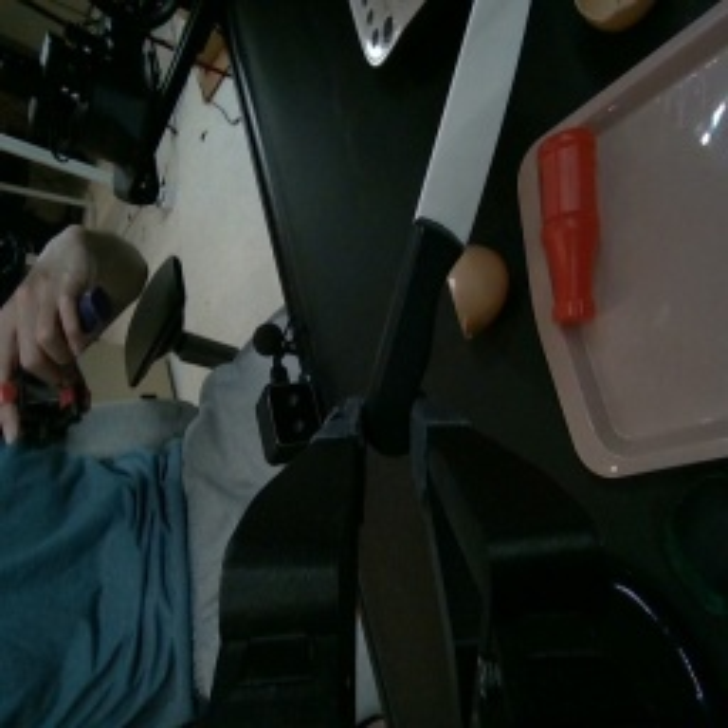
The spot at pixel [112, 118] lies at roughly 56.7 cm from the camera.
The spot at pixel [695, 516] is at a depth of 18.9 cm.
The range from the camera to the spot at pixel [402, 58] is 32.7 cm.
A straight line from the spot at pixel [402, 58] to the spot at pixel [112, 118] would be 43.1 cm long.
